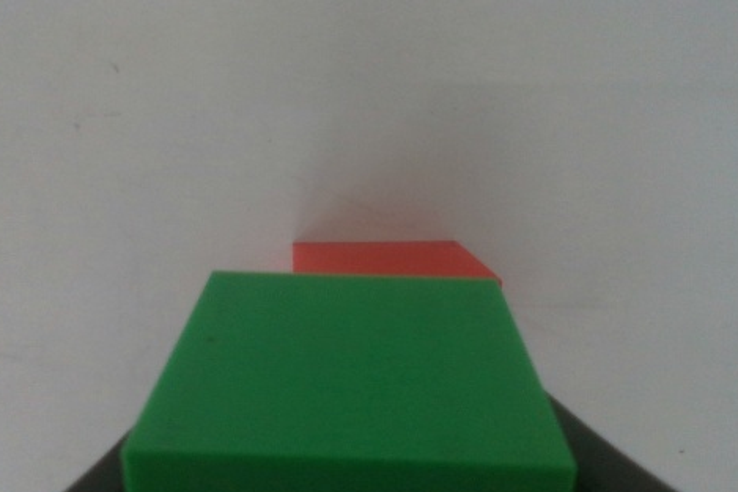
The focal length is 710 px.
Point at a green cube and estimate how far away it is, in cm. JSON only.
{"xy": [346, 429], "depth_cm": 8.6}
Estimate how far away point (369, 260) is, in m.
0.204
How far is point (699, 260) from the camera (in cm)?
21.7
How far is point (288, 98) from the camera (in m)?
0.202
